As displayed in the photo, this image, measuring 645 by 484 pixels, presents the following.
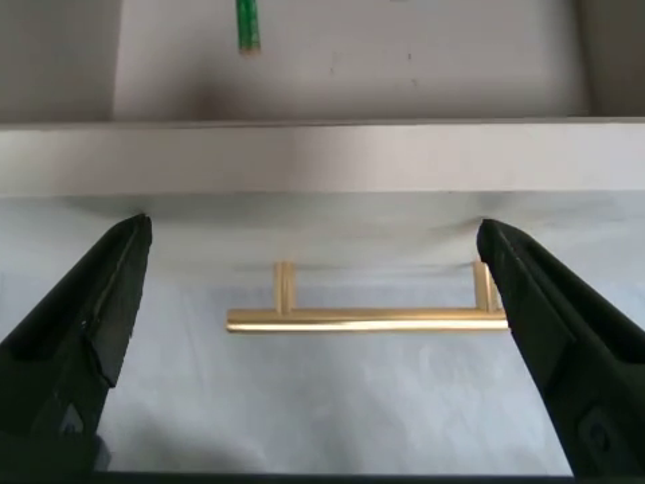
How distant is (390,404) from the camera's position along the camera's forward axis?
63.0cm

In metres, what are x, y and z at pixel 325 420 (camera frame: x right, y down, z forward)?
(0.004, 0.258, 0.641)

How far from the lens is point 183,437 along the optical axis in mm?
641

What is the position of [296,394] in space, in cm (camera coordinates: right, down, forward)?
(-3.9, 22.3, 64.4)

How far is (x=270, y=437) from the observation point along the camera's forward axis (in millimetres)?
642

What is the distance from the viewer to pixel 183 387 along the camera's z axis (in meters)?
0.650

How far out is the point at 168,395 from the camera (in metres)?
0.650

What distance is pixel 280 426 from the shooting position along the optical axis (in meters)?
0.646

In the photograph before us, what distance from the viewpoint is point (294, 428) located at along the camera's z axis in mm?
647

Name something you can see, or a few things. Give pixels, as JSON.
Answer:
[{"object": "thin green-ended stick", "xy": [247, 24]}]

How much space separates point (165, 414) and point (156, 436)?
0.034 m

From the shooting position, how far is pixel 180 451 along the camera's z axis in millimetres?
637
